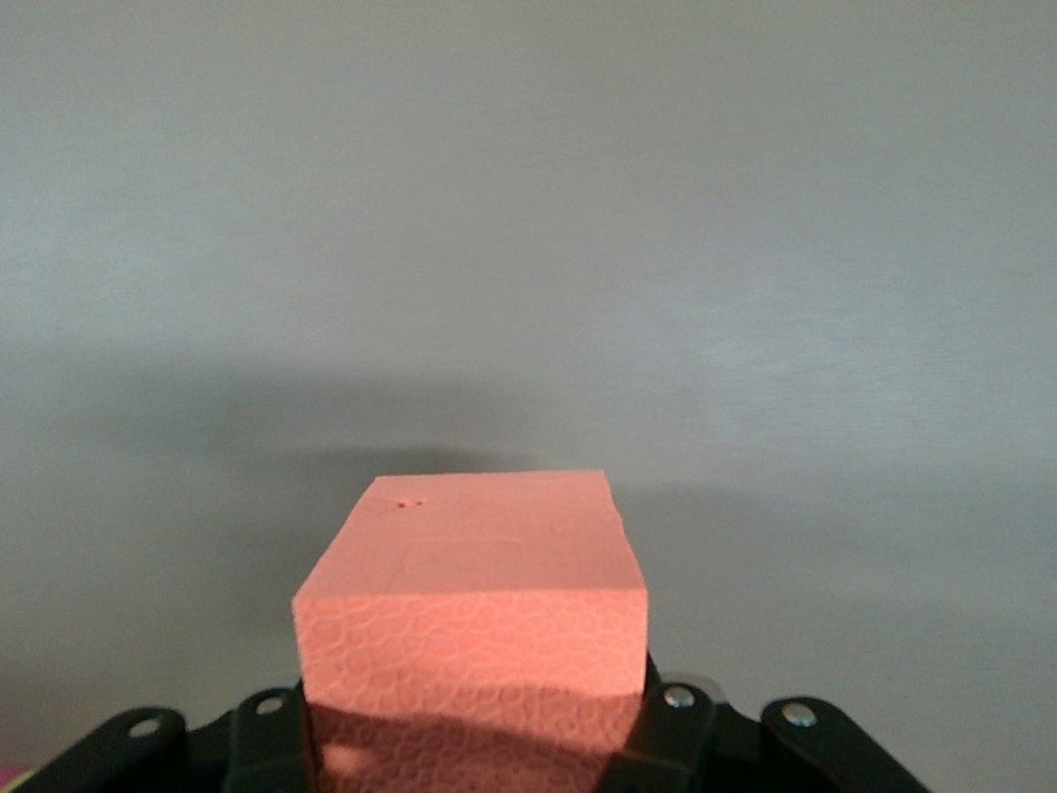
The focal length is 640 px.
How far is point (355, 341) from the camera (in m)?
0.240
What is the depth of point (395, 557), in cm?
11.8
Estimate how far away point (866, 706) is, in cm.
24.2
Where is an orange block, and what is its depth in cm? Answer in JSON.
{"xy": [471, 610], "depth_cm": 10.4}
